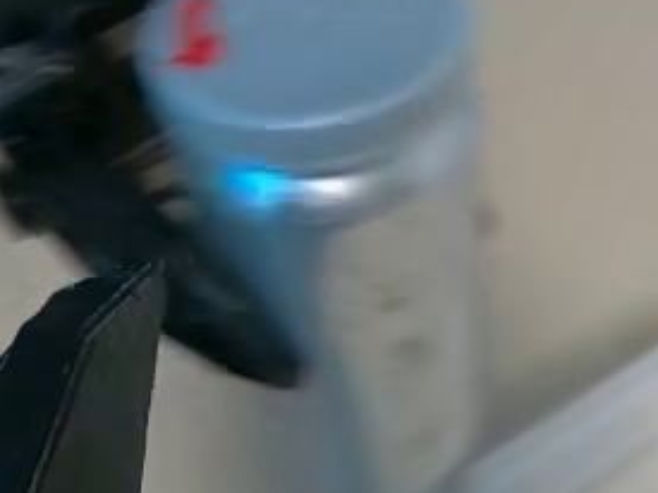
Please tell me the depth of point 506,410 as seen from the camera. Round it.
It's 32 cm away.
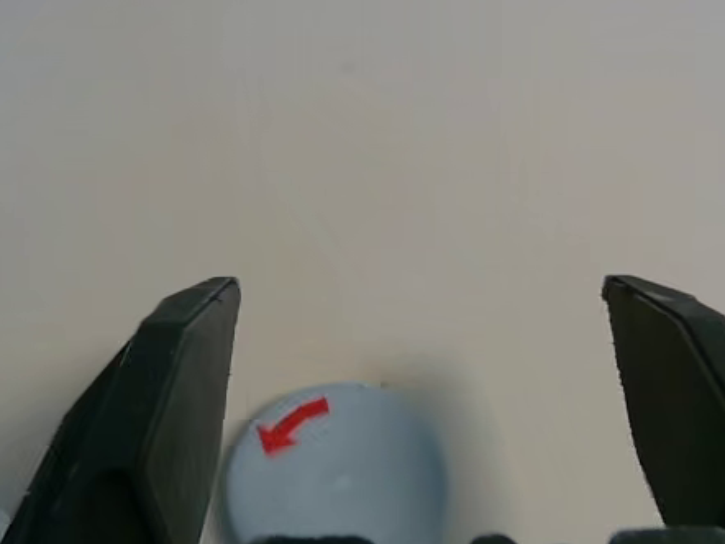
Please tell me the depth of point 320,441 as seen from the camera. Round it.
It's 17 cm away.
